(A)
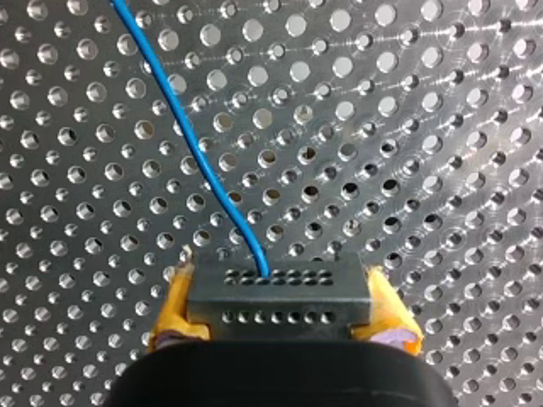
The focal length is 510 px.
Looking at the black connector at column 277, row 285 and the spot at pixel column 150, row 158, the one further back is the spot at pixel column 150, row 158.
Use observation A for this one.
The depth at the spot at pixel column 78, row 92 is 254 mm.
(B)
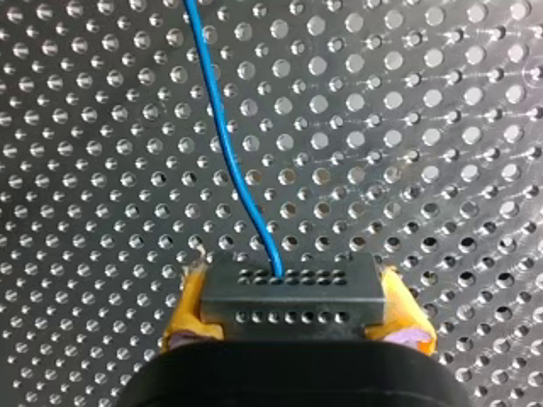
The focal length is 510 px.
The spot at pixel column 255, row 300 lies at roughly 121 mm from the camera.
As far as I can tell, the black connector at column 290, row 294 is 121 mm from the camera.
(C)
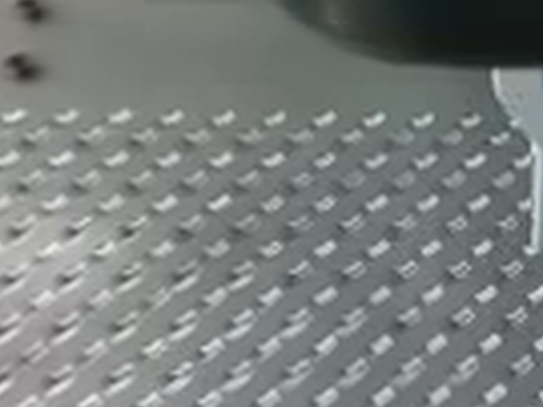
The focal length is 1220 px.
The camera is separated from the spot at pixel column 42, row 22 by 530 mm.
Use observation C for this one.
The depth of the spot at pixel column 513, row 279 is 456 mm.
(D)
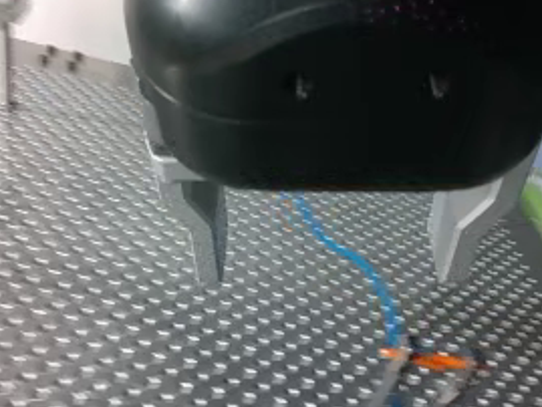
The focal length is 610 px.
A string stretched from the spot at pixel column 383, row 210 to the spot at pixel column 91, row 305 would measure 315 mm.
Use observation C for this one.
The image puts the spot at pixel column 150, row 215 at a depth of 482 mm.
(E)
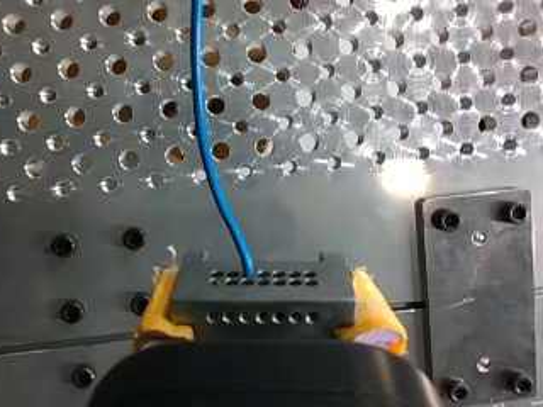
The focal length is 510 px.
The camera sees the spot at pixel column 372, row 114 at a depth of 230 mm.
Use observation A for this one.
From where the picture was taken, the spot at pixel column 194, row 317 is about 135 mm away.
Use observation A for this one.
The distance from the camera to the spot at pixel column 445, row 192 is 256 mm.
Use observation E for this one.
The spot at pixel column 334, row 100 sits 228 mm from the camera.
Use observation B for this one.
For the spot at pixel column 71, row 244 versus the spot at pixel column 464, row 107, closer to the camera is the spot at pixel column 464, row 107.
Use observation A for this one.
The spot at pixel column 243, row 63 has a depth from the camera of 244 mm.
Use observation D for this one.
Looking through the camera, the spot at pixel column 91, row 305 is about 416 mm away.
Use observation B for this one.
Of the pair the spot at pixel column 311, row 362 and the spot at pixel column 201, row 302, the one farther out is the spot at pixel column 201, row 302.
